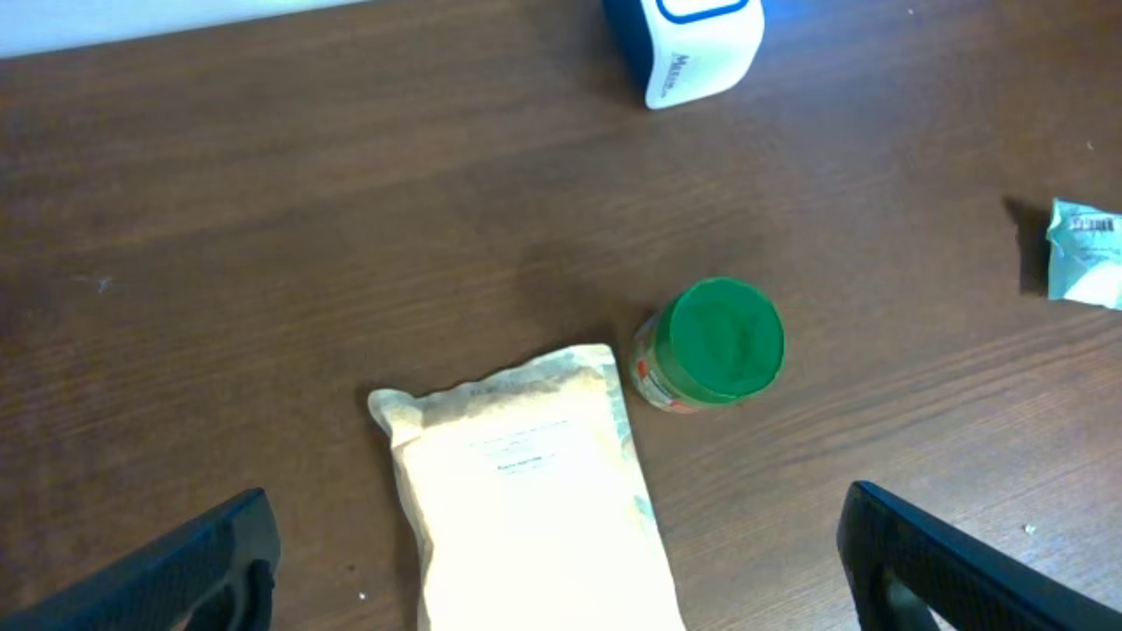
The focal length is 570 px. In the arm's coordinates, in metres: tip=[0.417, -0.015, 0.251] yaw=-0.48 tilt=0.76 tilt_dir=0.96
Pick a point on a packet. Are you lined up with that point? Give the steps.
Packet: at (519, 475)
Where the gripper would land if lowered vertically: (503, 496)
Offset right in the picture ≈ 0.008 m
Offset up in the picture ≈ 0.012 m
Picture right, in the arm's axes = (cos(yaw), sin(yaw)) = (cos(-0.48), sin(-0.48)) = (0.887, -0.462)
Picture up, in the arm's axes = (-sin(yaw), cos(yaw)) = (0.462, 0.887)
Move = offset right × picture right + offset up × picture up = 0.008 × (0.887, -0.462) + 0.012 × (0.462, 0.887) = (0.013, 0.007) m
Target = tip + move = (0.417, -0.015) + (0.013, 0.007) = (0.430, -0.008) m
Length of the move = √(0.013² + 0.007²) = 0.015 m
Lined up (within 0.02 m)? 0.015 < 0.02, so yes
